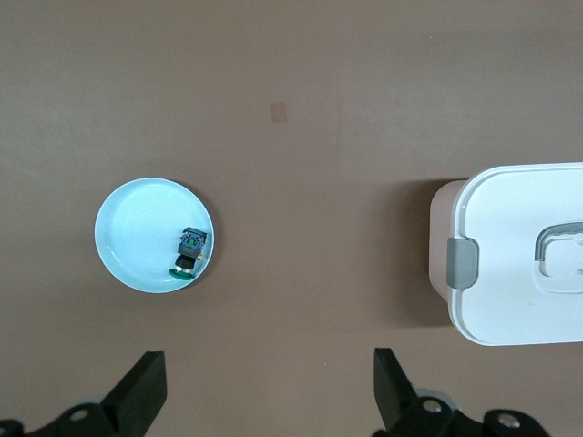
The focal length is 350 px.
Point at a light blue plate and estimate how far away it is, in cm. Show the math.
Position in the image: (142, 218)
Edge pixels: (95, 235), (213, 235)
Size in pixels = 213 - 95 = 118 px
True size ≈ 18.3 cm
Depth = focal length * true size / size in pixels = 350 * 18.3 / 118 = 54.3 cm
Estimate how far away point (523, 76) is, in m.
0.55
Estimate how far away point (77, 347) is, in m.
0.59
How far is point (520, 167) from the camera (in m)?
0.43
